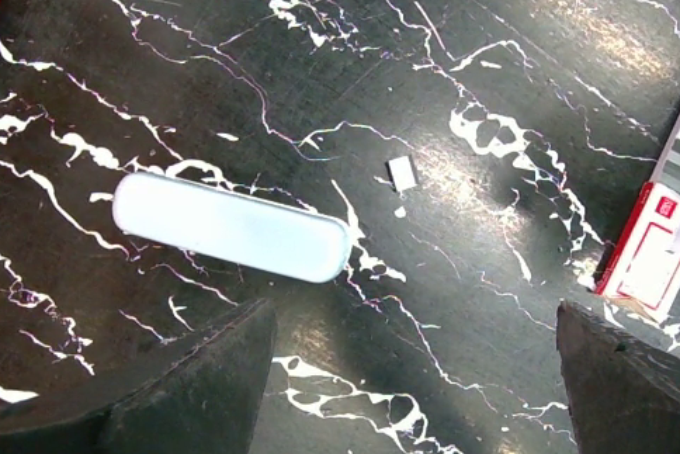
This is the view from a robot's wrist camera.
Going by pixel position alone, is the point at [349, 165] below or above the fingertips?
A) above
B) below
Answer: A
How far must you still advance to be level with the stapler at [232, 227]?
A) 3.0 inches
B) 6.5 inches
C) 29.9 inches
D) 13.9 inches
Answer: A
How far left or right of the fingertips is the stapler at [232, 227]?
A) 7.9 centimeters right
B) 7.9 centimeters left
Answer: B
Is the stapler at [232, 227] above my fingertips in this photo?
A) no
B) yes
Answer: B
